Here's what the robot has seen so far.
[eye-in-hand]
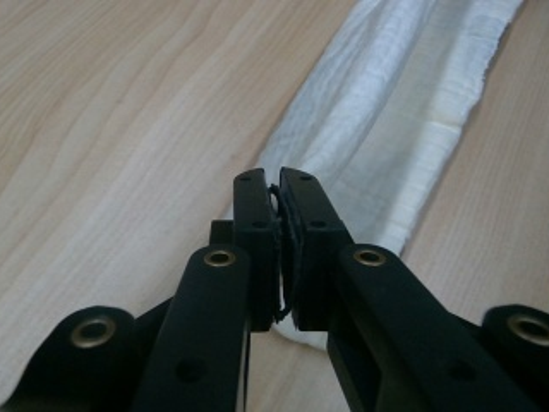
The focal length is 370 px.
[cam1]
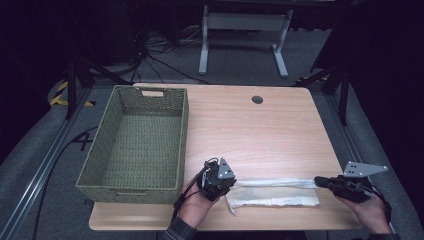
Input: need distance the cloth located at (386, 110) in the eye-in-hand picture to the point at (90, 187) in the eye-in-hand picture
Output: Approximately 0.164 meters.
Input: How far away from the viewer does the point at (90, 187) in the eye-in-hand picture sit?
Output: Approximately 0.177 meters.
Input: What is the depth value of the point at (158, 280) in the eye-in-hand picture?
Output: Approximately 0.160 meters.
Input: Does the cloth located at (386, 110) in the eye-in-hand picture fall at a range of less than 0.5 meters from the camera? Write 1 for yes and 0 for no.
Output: 1
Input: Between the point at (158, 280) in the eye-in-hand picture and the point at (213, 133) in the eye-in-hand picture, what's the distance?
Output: Approximately 0.083 meters.
